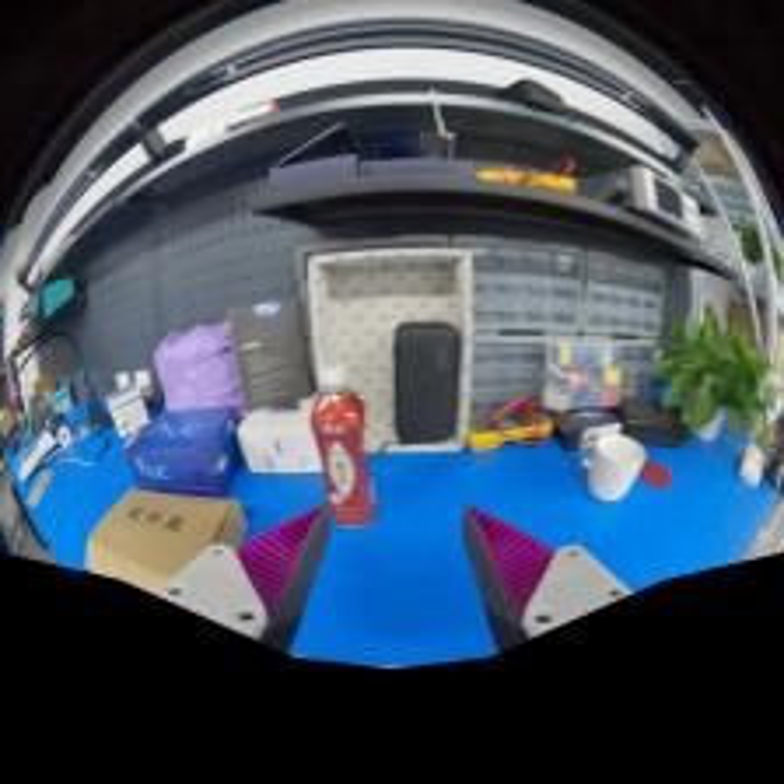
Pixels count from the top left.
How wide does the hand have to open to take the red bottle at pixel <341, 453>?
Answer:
~0.045 m
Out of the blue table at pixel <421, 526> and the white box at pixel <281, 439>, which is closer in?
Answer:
The blue table
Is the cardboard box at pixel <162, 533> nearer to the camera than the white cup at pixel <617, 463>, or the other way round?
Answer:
The cardboard box
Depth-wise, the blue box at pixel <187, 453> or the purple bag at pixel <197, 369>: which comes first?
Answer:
The blue box
